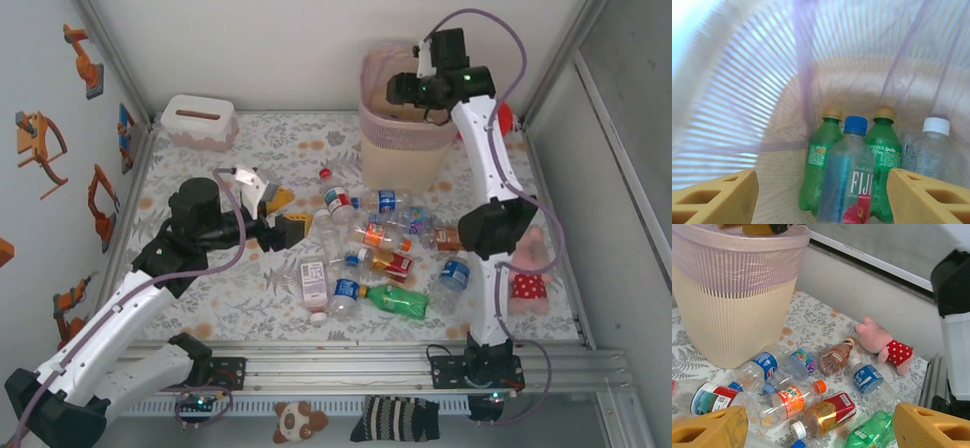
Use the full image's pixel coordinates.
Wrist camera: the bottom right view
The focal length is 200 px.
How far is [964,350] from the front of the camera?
339 mm

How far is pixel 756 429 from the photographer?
0.371m

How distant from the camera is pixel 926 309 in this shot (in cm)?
75.7

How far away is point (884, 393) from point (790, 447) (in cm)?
26.8

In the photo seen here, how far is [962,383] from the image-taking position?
37.1 cm

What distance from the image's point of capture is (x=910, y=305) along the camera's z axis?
2.568 feet

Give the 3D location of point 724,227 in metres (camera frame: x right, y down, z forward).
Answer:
(-0.151, -0.169, 0.310)

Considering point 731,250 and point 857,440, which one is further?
point 857,440

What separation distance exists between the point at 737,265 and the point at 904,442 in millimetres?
306

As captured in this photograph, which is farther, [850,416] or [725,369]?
[725,369]

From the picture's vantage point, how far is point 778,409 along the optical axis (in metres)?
0.370

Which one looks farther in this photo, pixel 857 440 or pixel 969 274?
pixel 857 440

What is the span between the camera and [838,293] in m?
0.919

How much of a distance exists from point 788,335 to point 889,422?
36.0 centimetres

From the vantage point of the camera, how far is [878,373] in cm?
49.1

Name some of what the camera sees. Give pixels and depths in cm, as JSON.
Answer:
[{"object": "red dotted dress", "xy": [900, 353], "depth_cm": 58.9}]

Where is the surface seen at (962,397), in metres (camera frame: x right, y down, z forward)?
(0.270, 0.117, 0.384)

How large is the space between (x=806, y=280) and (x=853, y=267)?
0.253m
